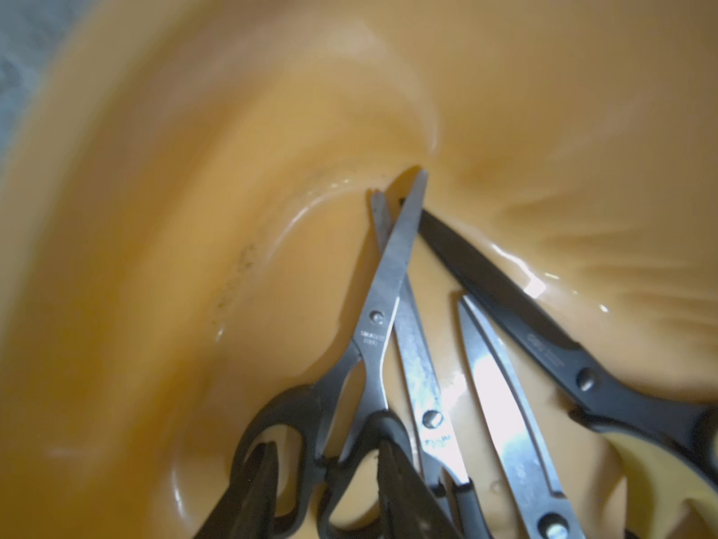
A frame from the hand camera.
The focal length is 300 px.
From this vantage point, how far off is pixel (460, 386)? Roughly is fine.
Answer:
11cm
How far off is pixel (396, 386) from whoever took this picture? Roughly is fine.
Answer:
10cm
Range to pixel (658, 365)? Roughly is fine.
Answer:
11cm
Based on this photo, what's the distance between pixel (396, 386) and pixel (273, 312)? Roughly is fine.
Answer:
5cm
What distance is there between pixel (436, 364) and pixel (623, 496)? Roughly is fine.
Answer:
8cm
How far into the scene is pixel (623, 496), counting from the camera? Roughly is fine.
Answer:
12cm
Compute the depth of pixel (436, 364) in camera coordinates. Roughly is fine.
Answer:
11cm
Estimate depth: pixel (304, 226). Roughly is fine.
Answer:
10cm
